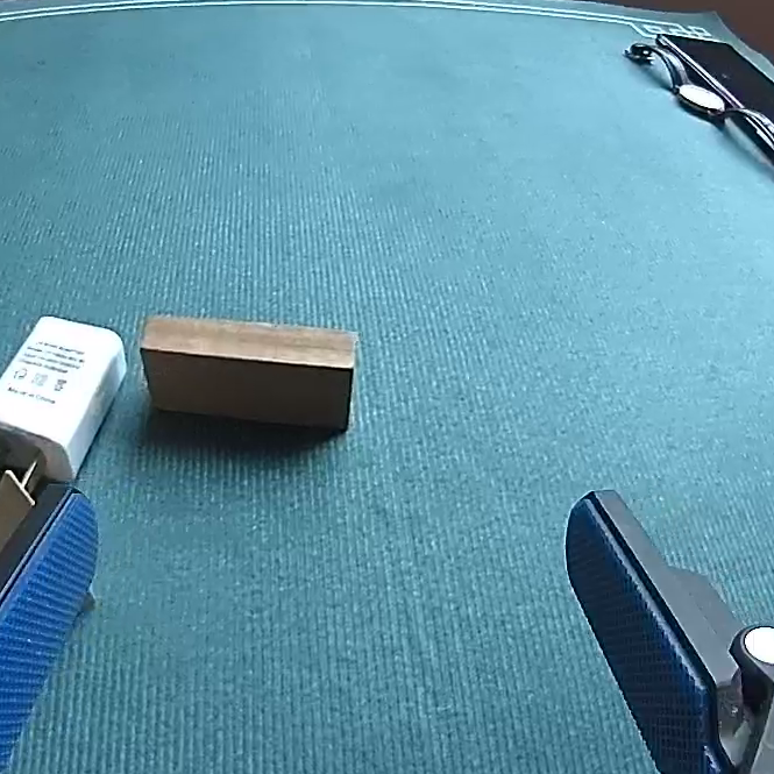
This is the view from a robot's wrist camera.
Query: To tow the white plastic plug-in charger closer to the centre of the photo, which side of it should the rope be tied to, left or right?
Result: right
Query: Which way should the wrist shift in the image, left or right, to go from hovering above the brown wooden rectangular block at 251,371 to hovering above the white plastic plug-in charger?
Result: left
